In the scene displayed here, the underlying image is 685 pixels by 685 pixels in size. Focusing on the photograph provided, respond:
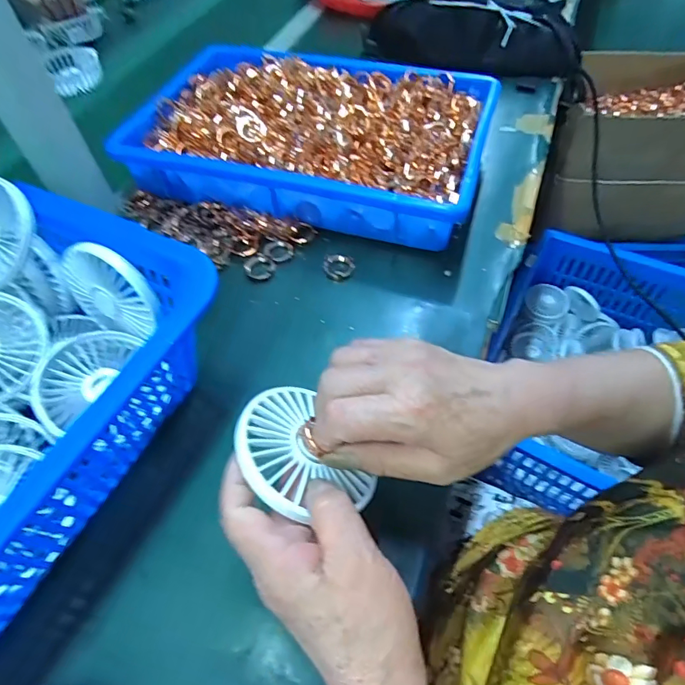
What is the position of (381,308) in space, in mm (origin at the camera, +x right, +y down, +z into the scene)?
(35, -31, 421)

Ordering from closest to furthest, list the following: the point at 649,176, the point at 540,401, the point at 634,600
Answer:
the point at 634,600 < the point at 540,401 < the point at 649,176

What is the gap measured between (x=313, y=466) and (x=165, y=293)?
0.171 metres

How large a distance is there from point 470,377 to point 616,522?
0.102m

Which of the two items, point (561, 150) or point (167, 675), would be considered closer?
point (167, 675)

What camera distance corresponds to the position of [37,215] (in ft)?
1.139

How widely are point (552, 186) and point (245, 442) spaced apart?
2.985 ft

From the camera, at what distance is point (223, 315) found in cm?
42.0

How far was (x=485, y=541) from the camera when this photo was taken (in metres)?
0.457

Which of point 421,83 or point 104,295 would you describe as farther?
point 421,83

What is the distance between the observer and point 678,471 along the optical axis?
0.247 metres

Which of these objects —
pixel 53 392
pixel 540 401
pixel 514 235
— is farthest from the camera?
pixel 514 235

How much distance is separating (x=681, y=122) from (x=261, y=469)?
99.4 cm

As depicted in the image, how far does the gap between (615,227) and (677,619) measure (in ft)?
3.275

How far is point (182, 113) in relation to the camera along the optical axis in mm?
510

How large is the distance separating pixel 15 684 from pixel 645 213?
1.190m

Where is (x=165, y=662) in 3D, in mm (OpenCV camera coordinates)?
(-105, 190, 276)

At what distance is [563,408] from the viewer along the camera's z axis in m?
0.269

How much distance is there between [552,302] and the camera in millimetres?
973

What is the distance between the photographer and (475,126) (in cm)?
46.7

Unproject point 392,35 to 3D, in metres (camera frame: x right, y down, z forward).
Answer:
(0.072, -0.444, 0.671)

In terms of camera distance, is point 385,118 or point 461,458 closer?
point 461,458

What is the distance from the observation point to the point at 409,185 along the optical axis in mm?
464
